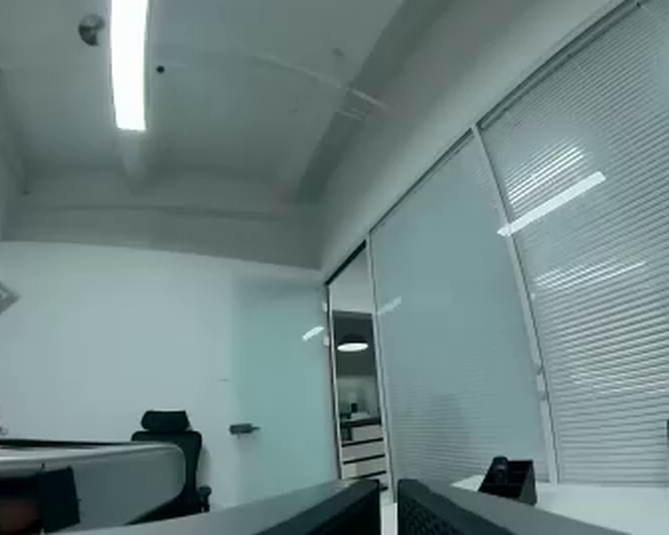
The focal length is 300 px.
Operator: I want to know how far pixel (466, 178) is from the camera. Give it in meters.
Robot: 1.429 m.
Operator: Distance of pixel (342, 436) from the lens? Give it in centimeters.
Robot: The camera is 249.4 cm from pixel (342, 436).
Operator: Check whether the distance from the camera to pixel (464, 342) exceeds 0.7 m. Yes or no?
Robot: Yes.
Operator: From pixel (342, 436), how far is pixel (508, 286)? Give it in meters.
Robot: ~2.144 m
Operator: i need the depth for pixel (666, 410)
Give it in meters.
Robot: Estimated at 0.460 m.
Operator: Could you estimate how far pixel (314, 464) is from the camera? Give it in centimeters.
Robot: Around 228.9 cm.
